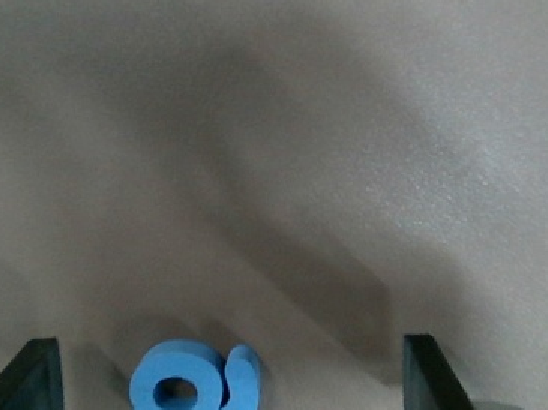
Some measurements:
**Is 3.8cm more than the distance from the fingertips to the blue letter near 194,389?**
yes

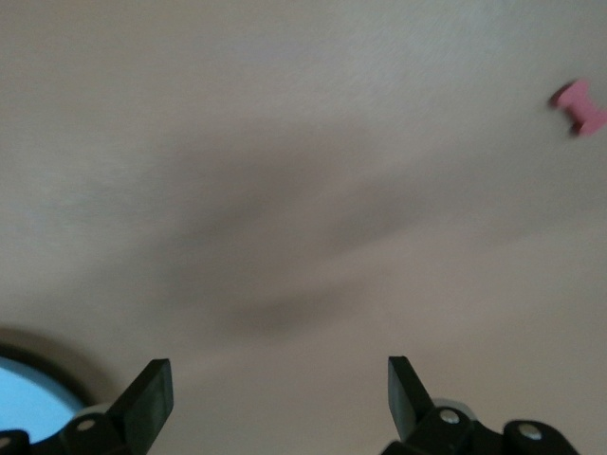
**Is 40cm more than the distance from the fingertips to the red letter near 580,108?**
yes

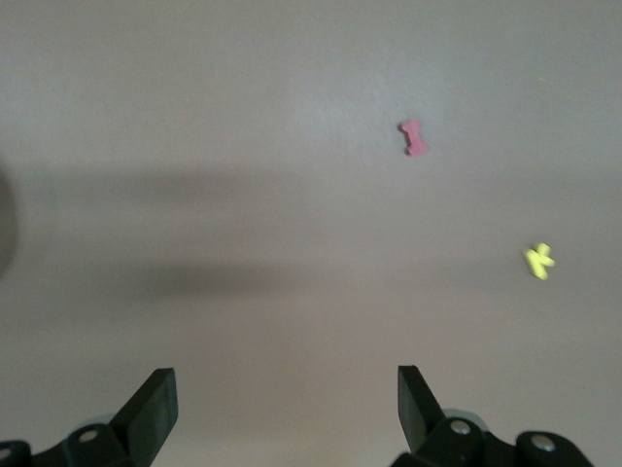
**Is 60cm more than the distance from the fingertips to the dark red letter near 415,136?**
yes

